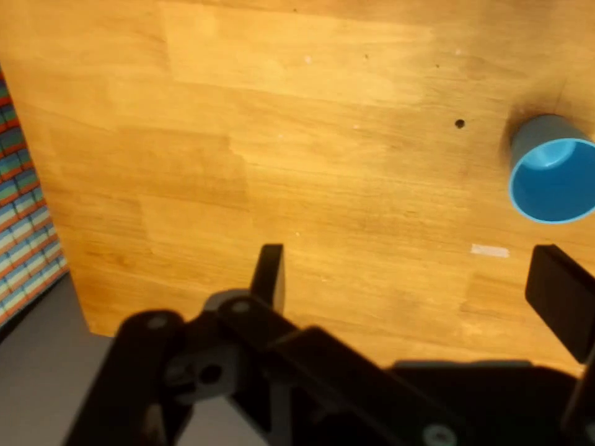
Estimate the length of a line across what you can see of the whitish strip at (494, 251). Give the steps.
Physical span: about 4.1 cm
Opposite edges: (471, 248), (508, 253)
Span in pixels = sqrt((508 - 471)^2 + (253 - 248)^2) = 37 px
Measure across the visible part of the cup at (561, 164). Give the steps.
Physical span: about 8.3 cm
Opposite edges: (522, 213), (585, 135)
Span in pixels = sqrt((585 - 522)^2 + (213 - 135)^2) = 100 px
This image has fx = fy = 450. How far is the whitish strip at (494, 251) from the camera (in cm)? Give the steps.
Depth = focal length * physical span / span in pixels = 450 * 4.1 / 37 = 49.9 cm
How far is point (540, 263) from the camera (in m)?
0.15
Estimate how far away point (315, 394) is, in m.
0.08
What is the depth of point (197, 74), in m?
0.49
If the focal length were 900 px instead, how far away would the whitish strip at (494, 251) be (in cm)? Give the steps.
Depth = focal length * physical span / span in pixels = 900 * 4.1 / 37 = 99.7 cm
